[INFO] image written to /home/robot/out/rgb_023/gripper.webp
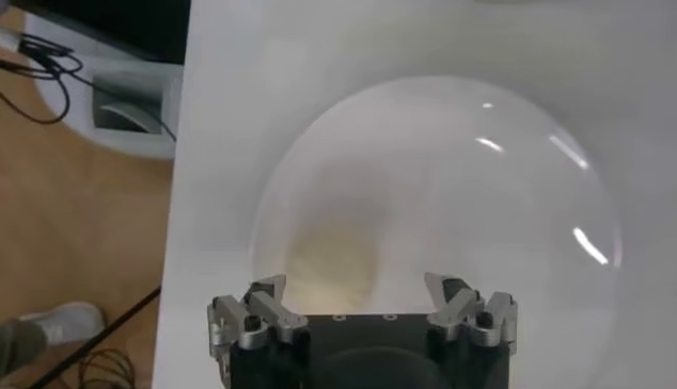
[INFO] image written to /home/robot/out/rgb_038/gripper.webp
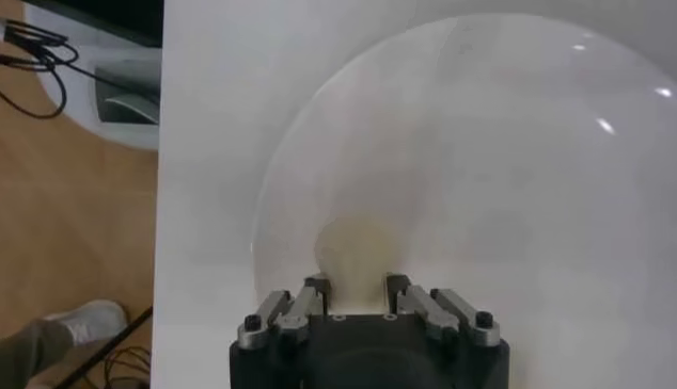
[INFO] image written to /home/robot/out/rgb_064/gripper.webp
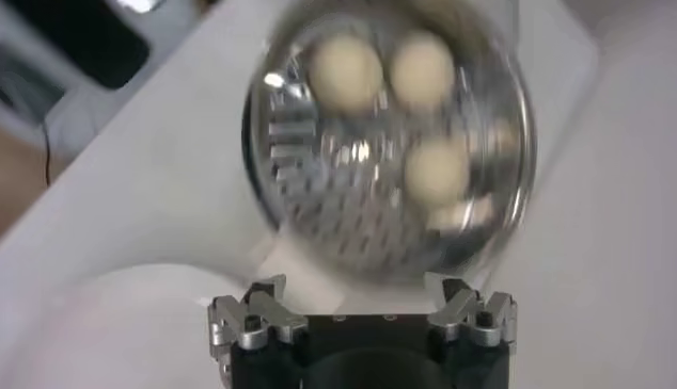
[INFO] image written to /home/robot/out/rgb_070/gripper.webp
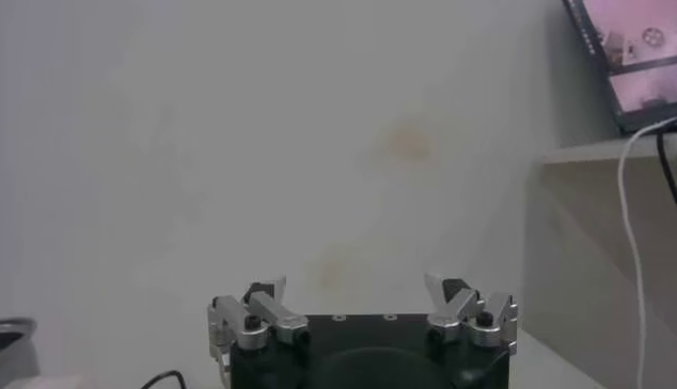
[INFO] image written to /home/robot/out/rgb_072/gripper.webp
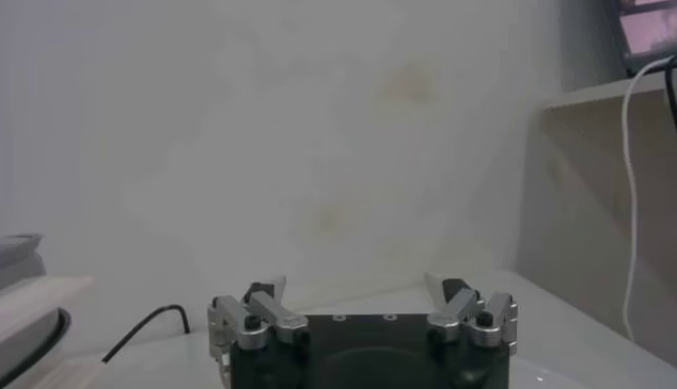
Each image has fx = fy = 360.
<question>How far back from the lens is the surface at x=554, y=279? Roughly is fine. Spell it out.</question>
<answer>Six hundred fifteen millimetres.</answer>
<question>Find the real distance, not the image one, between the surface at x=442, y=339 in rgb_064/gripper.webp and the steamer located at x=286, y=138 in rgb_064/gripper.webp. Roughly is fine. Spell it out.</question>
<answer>Two hundred fifty-three millimetres.</answer>
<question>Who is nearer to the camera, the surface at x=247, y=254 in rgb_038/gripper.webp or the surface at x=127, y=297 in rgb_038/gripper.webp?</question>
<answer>The surface at x=247, y=254 in rgb_038/gripper.webp.</answer>
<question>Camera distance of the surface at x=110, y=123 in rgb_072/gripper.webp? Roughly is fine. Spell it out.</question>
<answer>Five hundred nine millimetres.</answer>
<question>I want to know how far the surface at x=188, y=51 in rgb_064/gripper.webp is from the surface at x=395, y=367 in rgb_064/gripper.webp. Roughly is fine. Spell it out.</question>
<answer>Four hundred seventy-eight millimetres.</answer>
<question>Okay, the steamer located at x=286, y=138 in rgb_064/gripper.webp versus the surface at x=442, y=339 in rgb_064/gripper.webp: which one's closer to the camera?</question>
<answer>The surface at x=442, y=339 in rgb_064/gripper.webp.</answer>
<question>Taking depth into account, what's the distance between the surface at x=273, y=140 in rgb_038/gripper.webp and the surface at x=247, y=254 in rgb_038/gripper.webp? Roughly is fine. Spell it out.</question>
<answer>Eighty-seven millimetres.</answer>
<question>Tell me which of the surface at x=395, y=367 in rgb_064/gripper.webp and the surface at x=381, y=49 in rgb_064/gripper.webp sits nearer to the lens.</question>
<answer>The surface at x=395, y=367 in rgb_064/gripper.webp.</answer>
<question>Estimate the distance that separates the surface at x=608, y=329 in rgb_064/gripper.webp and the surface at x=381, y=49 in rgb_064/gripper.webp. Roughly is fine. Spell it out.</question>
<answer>Four hundred eleven millimetres.</answer>
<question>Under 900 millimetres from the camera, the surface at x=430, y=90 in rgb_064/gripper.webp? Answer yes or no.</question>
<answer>Yes.</answer>
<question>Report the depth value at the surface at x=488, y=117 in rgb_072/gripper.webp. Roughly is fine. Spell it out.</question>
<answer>Five hundred sixty-nine millimetres.</answer>
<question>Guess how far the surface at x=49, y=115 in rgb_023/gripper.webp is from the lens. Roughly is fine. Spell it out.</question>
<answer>One thousand ninety-four millimetres.</answer>
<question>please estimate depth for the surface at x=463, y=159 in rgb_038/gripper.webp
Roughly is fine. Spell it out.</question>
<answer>Two hundred forty-three millimetres.</answer>
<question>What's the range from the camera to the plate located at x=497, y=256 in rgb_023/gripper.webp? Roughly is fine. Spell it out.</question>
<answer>Three hundred ten millimetres.</answer>
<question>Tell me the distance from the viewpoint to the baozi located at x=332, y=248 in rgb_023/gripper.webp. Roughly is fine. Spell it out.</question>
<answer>Three hundred thirteen millimetres.</answer>
